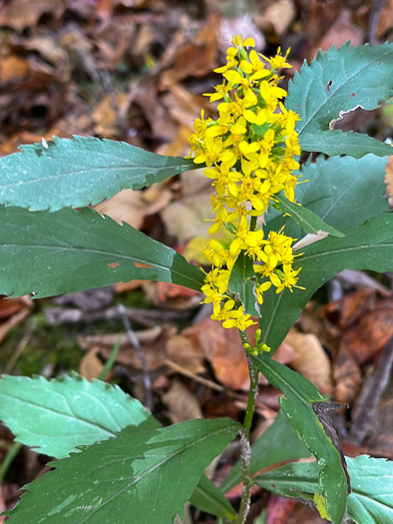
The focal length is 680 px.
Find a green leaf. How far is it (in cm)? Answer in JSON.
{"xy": [339, 192], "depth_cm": 24.4}
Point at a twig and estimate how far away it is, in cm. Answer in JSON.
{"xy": [111, 315], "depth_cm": 32.4}
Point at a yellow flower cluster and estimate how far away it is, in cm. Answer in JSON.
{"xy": [246, 176], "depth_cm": 18.9}
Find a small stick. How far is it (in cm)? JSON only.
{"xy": [140, 355], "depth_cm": 30.0}
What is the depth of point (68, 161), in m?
0.196
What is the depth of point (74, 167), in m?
0.196
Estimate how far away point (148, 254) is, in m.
0.216
